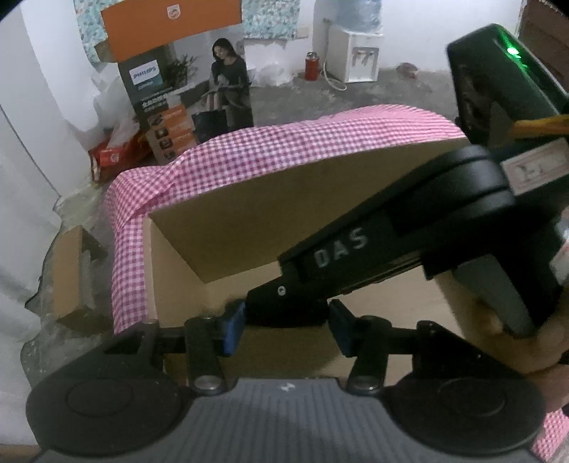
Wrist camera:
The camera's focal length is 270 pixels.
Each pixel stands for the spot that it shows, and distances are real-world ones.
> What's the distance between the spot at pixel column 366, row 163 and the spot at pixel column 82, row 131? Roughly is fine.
around 1.24 m
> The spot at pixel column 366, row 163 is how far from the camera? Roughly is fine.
around 0.20 m
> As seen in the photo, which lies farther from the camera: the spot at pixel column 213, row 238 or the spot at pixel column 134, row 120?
the spot at pixel column 134, row 120
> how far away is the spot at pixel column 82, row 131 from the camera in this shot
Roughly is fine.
around 0.84 m
